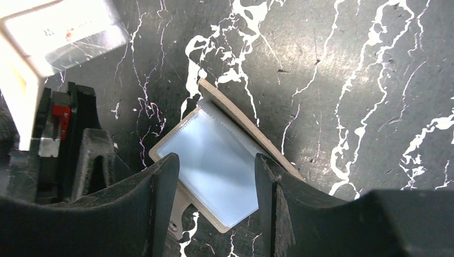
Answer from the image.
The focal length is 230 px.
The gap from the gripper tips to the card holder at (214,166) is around 55 millimetres.
